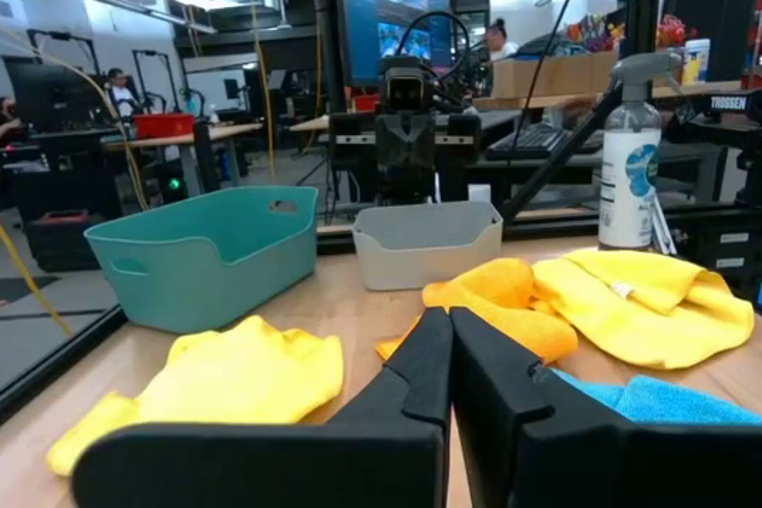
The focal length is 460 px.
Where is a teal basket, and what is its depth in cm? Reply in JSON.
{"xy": [202, 256], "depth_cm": 48.9}
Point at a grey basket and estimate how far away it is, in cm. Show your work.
Pixel: (442, 252)
Endpoints: (358, 250), (501, 240)
Size in the image = √((501 − 358)² + (250 − 240)²) = 143 px
Actual size ≈ 18.4 cm
Distance from the camera = focal length × actual size ÷ size in the image = 460 × 18.4 ÷ 143 = 59.2 cm
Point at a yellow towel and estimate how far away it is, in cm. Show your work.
Pixel: (248, 374)
Endpoints: (90, 411), (342, 353)
Size in the image = √((342 − 90)² + (411 − 353)²) = 259 px
Actual size ≈ 20.6 cm
Distance from the camera = focal length × actual size ÷ size in the image = 460 × 20.6 ÷ 259 = 36.6 cm
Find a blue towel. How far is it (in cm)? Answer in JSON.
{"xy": [654, 401], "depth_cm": 33.0}
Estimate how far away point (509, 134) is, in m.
1.361
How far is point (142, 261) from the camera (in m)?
0.486
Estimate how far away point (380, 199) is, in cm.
74.0
